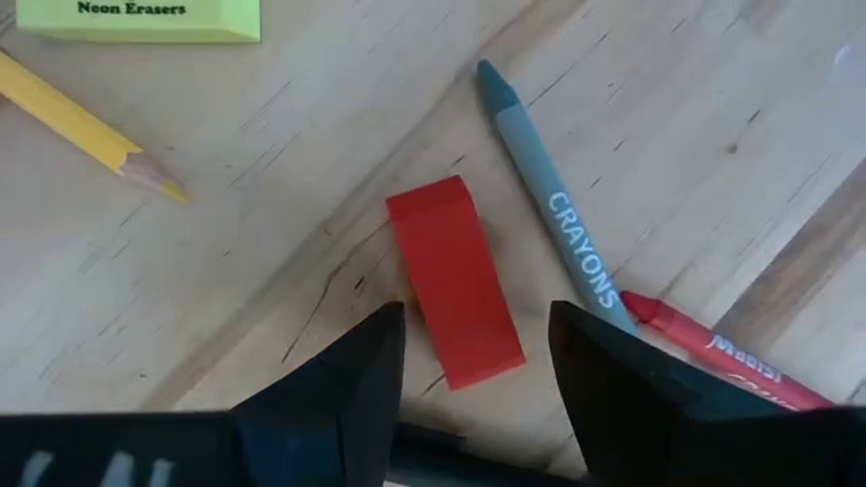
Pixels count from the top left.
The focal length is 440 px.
Q: Please say if the blue pen @ x=593, y=283 is on the left or right of the tool. Tell me briefly.
A: Right, as far as I can tell.
Q: In order to align with the red eraser @ x=435, y=217, should the arm translate left or right? Tell me briefly.
A: The red eraser @ x=435, y=217? left.
Q: left or right to line up w/ the red stick @ x=759, y=378? Tell me briefly.
A: My answer: right.
Q: Looking at the wrist feed, should the fingers be moved up or down to point at the red eraser @ x=435, y=217? Tell me briefly.
A: Move the hand up.
